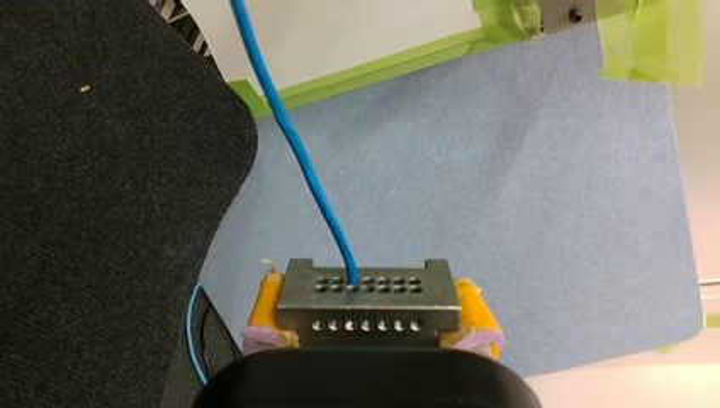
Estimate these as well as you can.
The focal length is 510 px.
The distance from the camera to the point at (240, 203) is 69 cm.
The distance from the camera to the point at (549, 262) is 68 cm.
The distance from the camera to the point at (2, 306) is 34 cm.
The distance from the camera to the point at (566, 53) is 56 cm.
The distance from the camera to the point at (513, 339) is 74 cm.
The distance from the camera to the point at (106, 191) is 42 cm.
